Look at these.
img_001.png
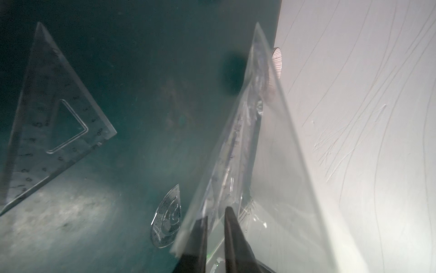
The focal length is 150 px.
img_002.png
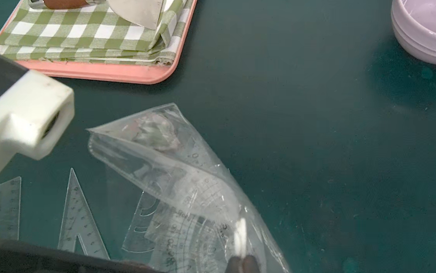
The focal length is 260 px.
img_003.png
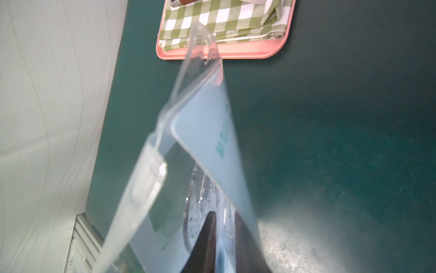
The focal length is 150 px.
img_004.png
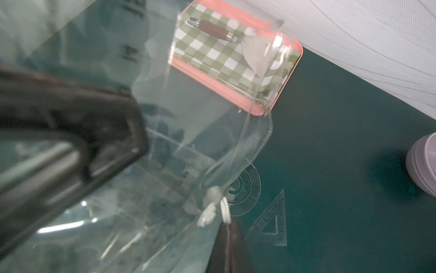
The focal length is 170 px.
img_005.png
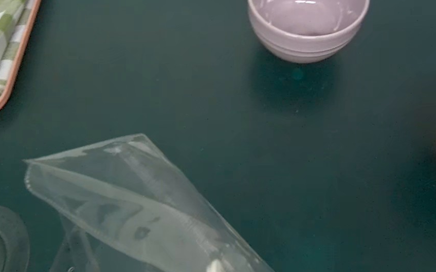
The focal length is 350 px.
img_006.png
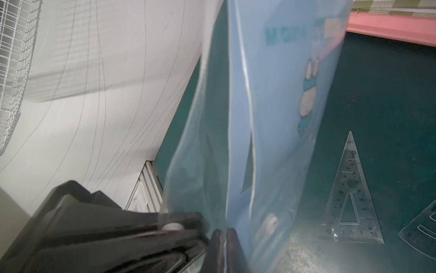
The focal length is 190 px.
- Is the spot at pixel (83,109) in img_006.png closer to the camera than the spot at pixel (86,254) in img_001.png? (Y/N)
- N
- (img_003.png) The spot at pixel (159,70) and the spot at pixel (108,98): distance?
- Approx. 10.0 inches
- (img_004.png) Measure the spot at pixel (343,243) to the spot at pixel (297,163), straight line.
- Approx. 5.7 inches
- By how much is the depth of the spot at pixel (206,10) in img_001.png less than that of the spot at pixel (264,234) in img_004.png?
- 3.5 inches
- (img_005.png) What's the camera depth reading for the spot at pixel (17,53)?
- Approx. 15.5 inches
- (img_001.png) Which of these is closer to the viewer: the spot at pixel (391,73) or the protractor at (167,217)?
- The protractor at (167,217)
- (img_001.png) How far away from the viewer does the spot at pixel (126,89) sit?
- Approx. 5.7 inches
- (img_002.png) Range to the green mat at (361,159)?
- Approx. 10.3 inches
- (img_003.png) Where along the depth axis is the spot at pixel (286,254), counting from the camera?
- Approx. 8.2 inches
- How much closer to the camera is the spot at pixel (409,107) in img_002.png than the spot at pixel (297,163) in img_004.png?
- 2.6 inches
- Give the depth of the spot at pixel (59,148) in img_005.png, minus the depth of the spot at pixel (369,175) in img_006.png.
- 4.7 inches
